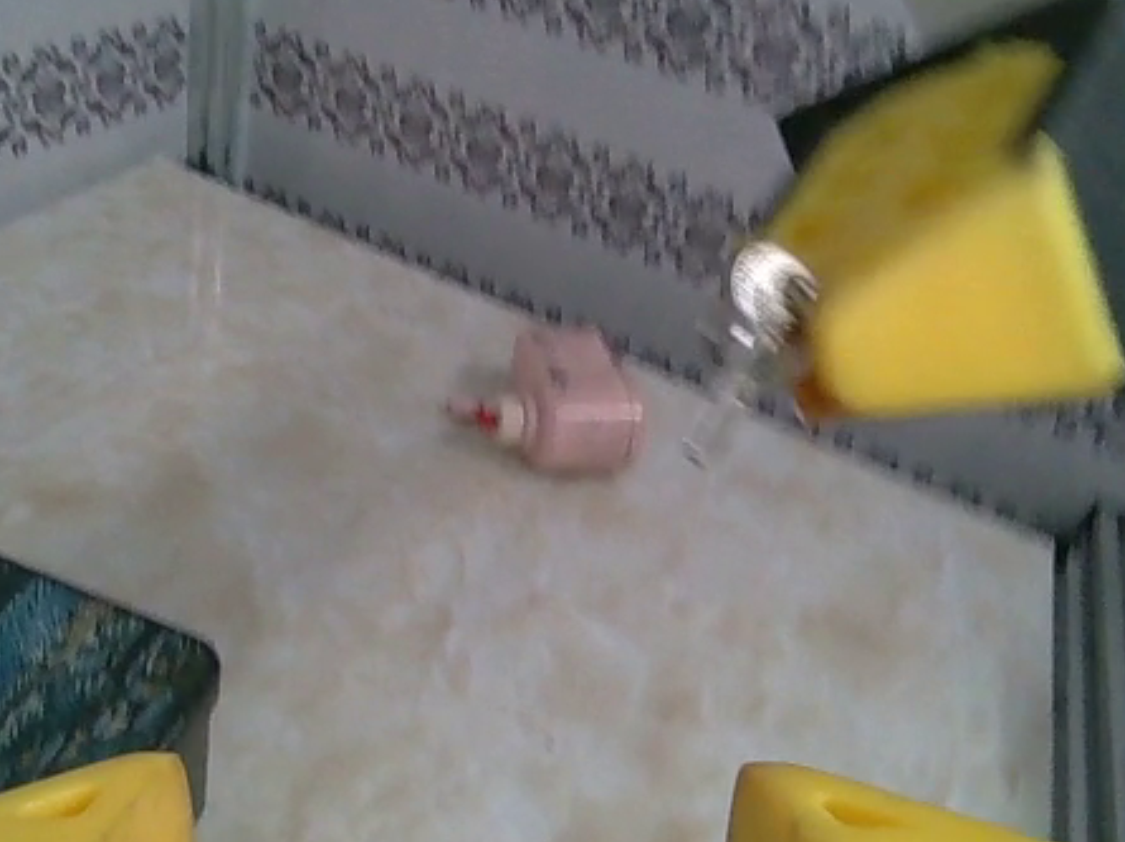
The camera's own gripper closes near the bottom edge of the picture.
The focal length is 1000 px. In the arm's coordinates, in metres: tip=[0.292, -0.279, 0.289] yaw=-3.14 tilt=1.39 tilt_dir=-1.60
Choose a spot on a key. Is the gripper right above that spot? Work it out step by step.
Key: at (762, 297)
Going straight down, the gripper lands: below the image
Error right in the image ≈ 0.035 m
Error up in the image ≈ 0.063 m
Image right, in the arm's axes = (cos(yaw), sin(yaw)) = (cos(-3.14), sin(-3.14)) = (-1.000, -0.002)
Image up, in the arm's axes = (-sin(yaw), cos(yaw)) = (0.002, -1.000)
Move = error right × image right + error up × image up = 0.035 × (-1.000, -0.002) + 0.063 × (0.002, -1.000) = (-0.035, -0.063) m
New position = tip + move = (0.292, -0.279) + (-0.035, -0.063) = (0.257, -0.342) m
Distance to move = √((-0.035)² + (-0.063)²) = 0.072 m
Lined up (within 0.02 m)? 0.072 ≥ 0.02, so no
